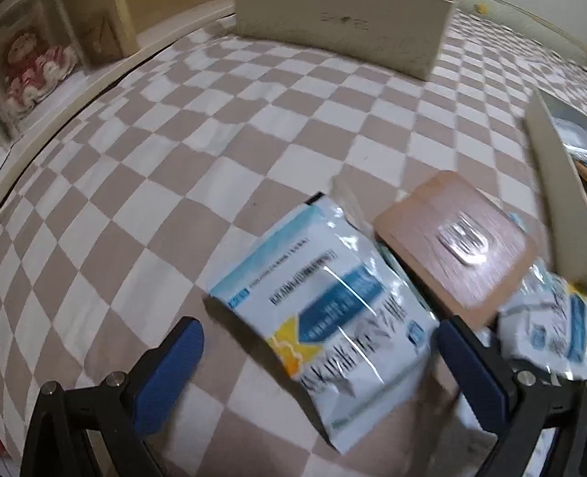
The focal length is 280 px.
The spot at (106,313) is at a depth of 0.12 m.
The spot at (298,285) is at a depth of 0.11 m.
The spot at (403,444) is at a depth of 0.08 m.
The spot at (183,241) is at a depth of 0.14 m.
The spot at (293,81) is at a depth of 0.25 m.
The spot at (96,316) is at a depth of 0.12 m.
